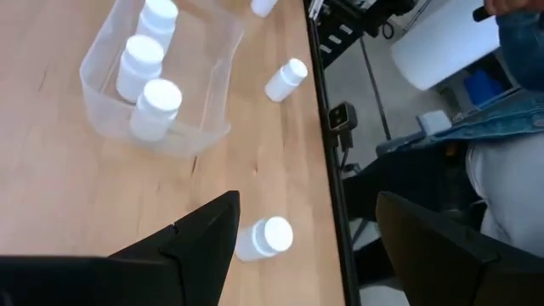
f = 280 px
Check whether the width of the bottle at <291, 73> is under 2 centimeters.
No
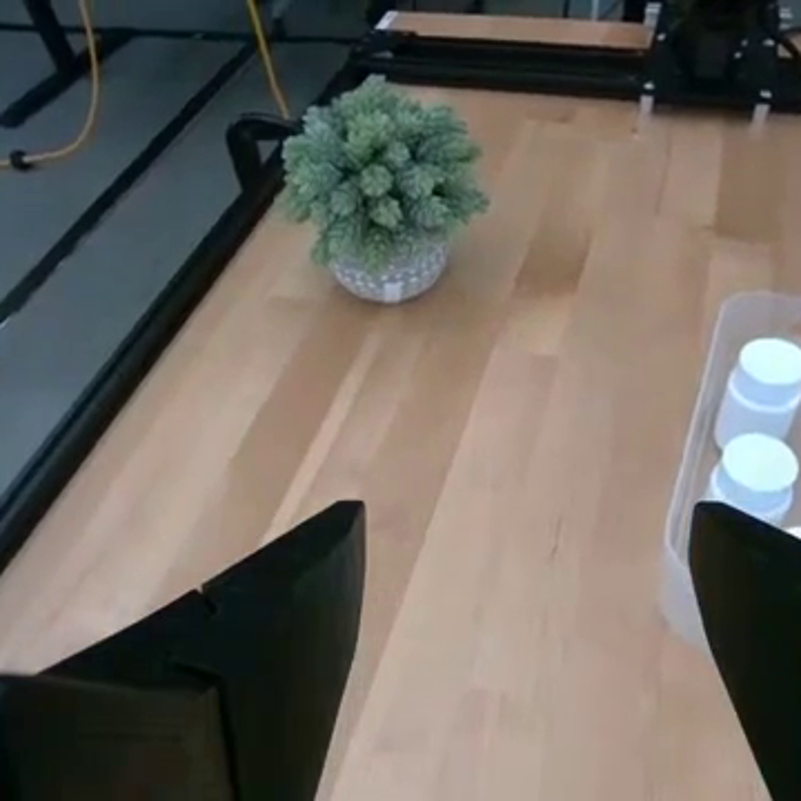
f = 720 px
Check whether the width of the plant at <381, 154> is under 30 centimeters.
Yes
